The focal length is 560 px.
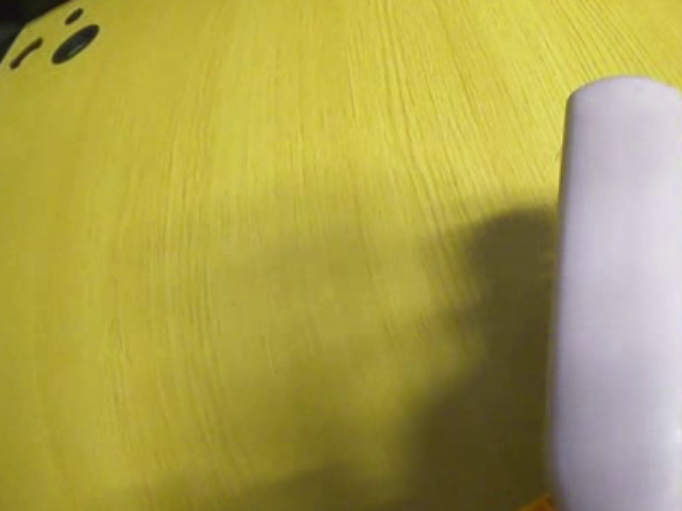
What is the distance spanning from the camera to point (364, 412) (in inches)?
8.03

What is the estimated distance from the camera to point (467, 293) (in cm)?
21.4

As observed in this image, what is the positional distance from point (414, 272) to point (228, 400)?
0.102m

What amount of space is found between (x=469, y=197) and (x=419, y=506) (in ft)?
0.482

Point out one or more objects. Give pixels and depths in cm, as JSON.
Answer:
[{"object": "small lilac broom", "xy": [628, 306], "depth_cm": 10.0}, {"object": "yellow desktop", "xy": [246, 187], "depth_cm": 27.6}]

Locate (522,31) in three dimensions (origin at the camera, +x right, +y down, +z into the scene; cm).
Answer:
(9.5, -15.1, 28.6)

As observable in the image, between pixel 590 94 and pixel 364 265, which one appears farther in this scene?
pixel 364 265

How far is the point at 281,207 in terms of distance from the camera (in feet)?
0.863

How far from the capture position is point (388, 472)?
0.190m

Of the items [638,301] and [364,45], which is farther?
[364,45]

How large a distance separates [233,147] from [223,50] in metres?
0.106

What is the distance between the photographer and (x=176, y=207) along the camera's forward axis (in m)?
0.285

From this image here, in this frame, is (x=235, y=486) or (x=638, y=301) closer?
(x=638, y=301)

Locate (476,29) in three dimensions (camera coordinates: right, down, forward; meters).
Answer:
(0.068, -0.152, 0.295)

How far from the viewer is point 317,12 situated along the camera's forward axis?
0.343 meters

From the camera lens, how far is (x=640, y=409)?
9.1 cm

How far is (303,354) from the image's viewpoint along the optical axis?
223 mm

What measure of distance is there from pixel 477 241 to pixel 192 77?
9.29 inches
